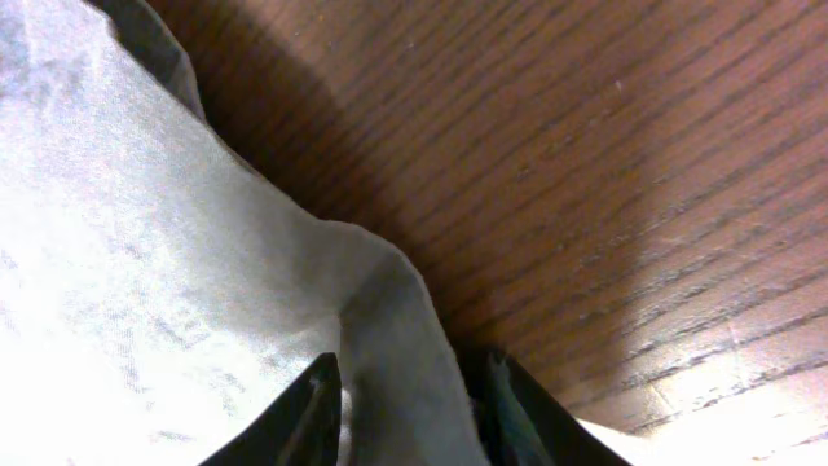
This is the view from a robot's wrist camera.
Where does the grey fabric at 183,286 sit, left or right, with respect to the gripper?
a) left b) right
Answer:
a)
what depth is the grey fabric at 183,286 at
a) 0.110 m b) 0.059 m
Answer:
a)
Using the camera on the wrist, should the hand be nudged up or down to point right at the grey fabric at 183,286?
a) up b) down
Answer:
a)
